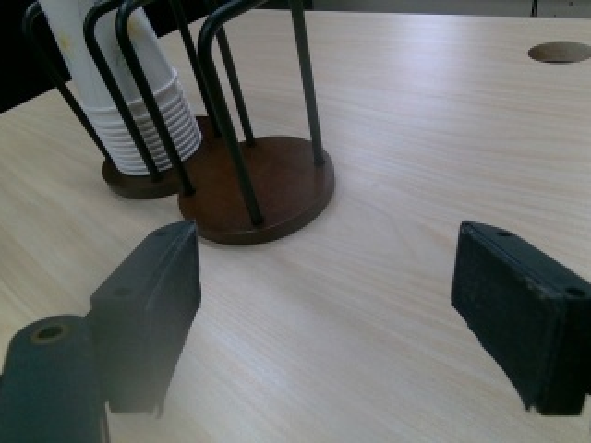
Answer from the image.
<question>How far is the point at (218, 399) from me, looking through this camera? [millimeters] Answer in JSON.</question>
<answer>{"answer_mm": 171}</answer>
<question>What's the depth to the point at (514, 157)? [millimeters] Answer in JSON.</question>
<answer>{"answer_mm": 255}</answer>
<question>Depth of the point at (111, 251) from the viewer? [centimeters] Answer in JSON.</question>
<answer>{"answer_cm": 25.8}</answer>
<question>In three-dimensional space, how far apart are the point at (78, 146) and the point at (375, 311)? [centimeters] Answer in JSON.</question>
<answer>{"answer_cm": 33.9}</answer>
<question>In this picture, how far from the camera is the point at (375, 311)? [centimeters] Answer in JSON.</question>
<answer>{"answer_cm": 19.0}</answer>
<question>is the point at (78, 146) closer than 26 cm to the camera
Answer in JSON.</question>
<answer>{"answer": false}</answer>
